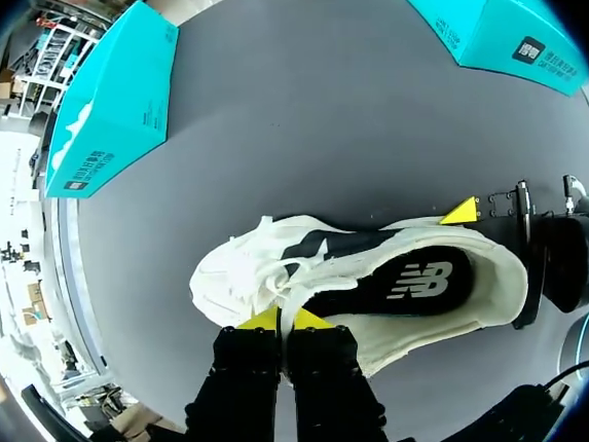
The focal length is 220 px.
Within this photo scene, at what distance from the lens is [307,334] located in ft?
0.275

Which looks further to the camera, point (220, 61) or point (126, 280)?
point (126, 280)

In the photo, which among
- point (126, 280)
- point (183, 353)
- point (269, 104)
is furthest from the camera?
point (126, 280)

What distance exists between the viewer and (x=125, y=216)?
30.4cm

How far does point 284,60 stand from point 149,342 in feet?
1.722

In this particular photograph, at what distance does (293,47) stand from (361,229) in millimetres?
240

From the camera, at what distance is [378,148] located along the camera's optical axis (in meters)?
0.195

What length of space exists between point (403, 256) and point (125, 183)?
432 mm

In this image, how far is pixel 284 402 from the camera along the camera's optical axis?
0.230 meters

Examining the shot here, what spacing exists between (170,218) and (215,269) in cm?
15.0

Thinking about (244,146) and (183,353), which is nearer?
(244,146)

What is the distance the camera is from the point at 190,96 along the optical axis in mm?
258

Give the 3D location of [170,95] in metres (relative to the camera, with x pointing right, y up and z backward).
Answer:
(-0.204, 0.210, -0.272)

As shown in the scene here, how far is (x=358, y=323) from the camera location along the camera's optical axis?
147mm

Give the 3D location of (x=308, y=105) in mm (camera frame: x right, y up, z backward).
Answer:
(17, 126, -213)

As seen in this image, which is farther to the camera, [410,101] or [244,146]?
[244,146]

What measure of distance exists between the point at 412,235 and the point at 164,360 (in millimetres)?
443

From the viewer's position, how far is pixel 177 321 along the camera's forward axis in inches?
10.80

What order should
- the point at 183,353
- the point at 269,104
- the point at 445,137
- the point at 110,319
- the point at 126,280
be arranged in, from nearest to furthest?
the point at 445,137 < the point at 269,104 < the point at 183,353 < the point at 126,280 < the point at 110,319

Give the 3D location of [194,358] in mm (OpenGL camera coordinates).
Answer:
(-157, -220, -270)

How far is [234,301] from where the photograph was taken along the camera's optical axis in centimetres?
15.3

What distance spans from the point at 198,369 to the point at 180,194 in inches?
11.01

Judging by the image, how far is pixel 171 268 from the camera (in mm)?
272
